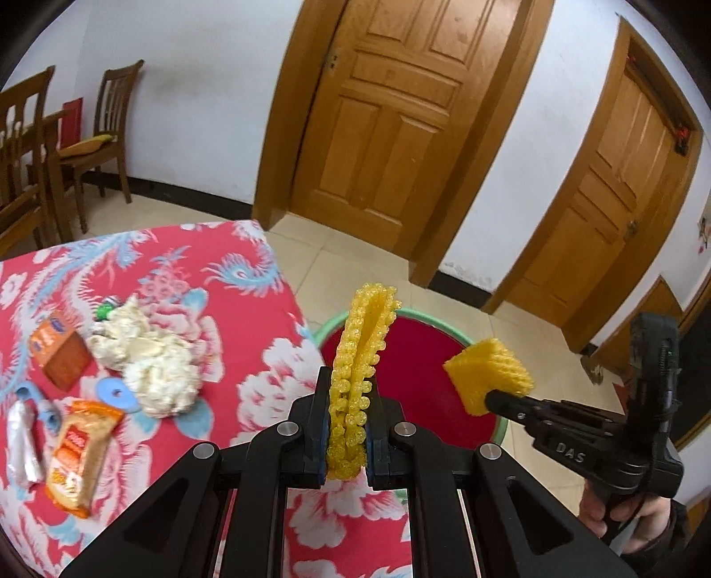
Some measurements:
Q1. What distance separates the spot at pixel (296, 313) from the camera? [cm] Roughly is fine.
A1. 28 cm

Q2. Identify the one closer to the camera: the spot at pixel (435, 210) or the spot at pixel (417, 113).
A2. The spot at pixel (417, 113)

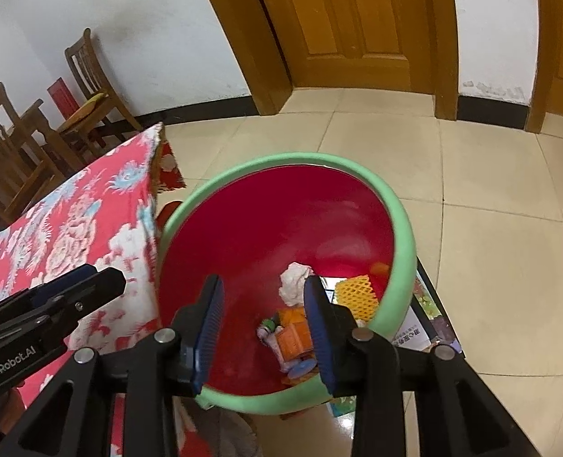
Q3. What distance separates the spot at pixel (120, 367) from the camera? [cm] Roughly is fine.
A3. 6 cm

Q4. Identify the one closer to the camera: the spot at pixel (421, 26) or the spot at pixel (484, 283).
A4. The spot at pixel (484, 283)

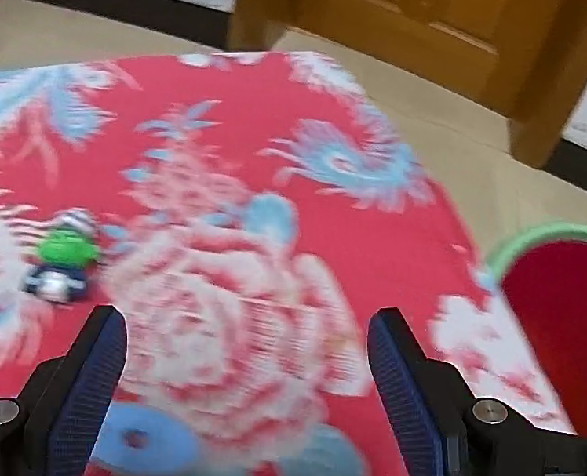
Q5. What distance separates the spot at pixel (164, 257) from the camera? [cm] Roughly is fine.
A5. 22 cm

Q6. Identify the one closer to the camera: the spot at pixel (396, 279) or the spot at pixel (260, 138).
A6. The spot at pixel (396, 279)

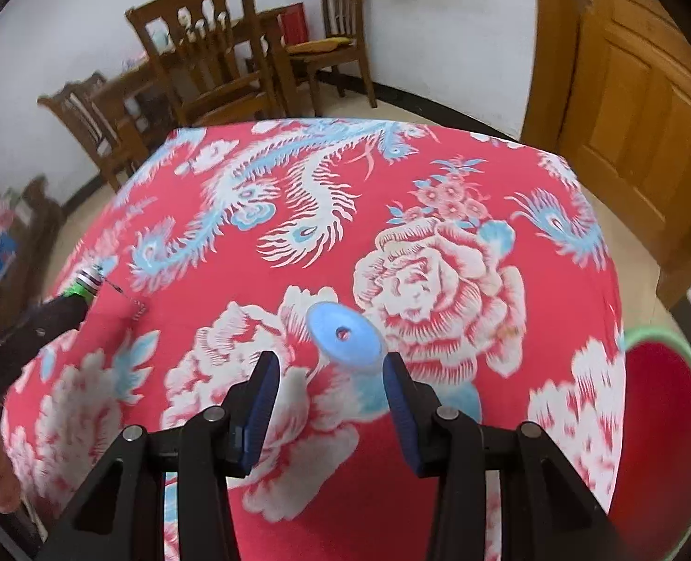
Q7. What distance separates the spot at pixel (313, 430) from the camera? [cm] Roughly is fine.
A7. 13 cm

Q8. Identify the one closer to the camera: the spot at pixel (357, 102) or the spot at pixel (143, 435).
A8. The spot at pixel (143, 435)

